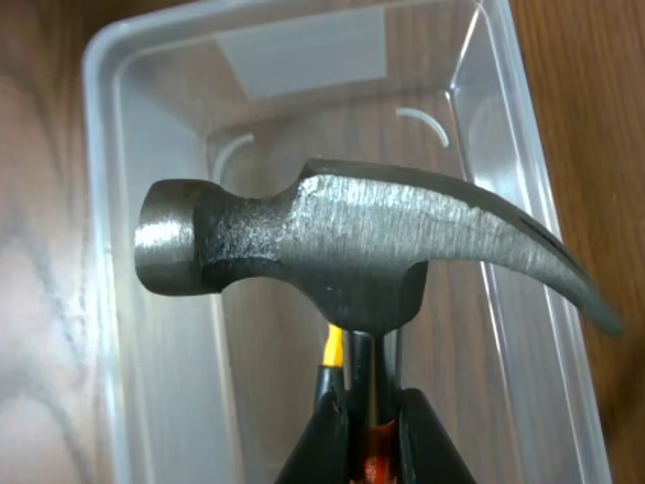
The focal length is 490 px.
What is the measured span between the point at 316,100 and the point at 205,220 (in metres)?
0.239

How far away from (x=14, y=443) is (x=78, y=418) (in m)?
0.041

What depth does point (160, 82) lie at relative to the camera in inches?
9.75

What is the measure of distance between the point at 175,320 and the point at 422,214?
0.265m

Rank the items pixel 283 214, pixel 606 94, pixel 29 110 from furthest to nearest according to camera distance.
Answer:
pixel 29 110 > pixel 606 94 > pixel 283 214

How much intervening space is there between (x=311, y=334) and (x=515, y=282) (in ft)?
0.401

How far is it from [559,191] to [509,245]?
0.812 feet

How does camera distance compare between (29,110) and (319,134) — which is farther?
(29,110)

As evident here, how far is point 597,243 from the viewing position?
0.275 meters

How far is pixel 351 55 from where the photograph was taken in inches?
9.70

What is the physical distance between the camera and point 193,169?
312mm

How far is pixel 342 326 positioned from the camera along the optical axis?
0.074 m

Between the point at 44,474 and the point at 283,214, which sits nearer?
the point at 283,214

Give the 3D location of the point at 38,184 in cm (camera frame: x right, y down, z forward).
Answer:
(-17.9, -3.7, 32.9)

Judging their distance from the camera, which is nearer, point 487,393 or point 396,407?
point 396,407

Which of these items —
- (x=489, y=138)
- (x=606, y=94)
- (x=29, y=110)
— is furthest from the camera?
(x=29, y=110)

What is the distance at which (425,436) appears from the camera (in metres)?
0.071

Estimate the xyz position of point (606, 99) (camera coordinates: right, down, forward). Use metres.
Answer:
(0.172, -0.087, 0.284)

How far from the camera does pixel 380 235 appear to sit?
2.57 inches

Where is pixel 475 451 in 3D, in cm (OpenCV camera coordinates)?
(8.6, 11.8, 26.8)

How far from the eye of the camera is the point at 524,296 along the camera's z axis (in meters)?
0.272

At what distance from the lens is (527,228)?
66 millimetres

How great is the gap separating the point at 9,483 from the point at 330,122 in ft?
0.946
